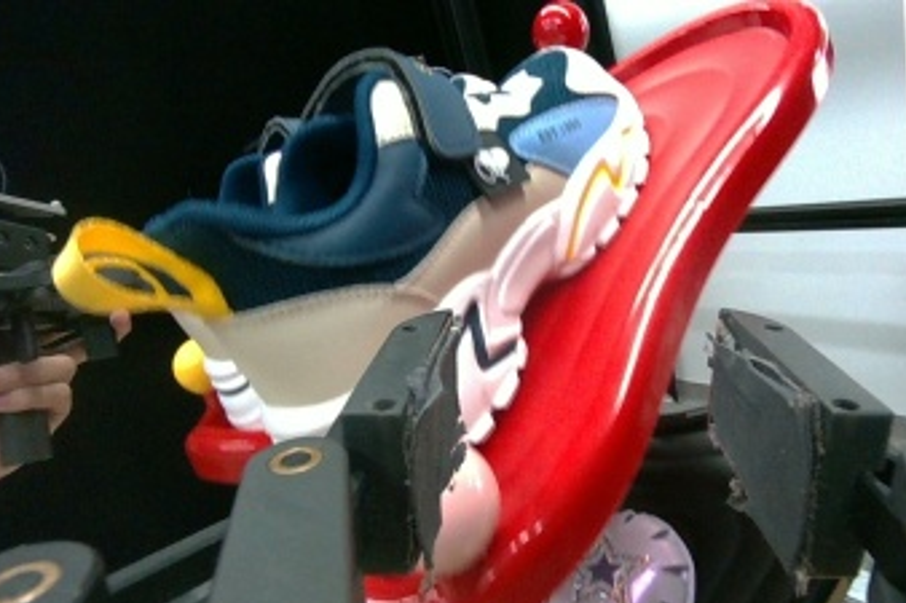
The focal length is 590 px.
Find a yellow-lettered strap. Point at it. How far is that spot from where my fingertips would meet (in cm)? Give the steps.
Where the fingertips would meet: at (580, 355), depth: about 11.2 cm
Yellow-lettered strap: at (108, 247), depth: about 14.4 cm
Ahead = object depth - fingertip depth = 14.4 - 11.2 = 3.2 cm
Right of the fingertips: about -11.5 cm
Down from the fingertips: about -2.5 cm
Distance = sqrt(ahead^2 + right^2 + down^2) = sqrt(3.2^2 + (-11.5)^2 + (-2.5)^2) = 12.2 cm
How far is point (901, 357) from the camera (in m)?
1.52
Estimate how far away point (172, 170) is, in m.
1.10
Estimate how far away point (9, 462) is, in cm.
33.4
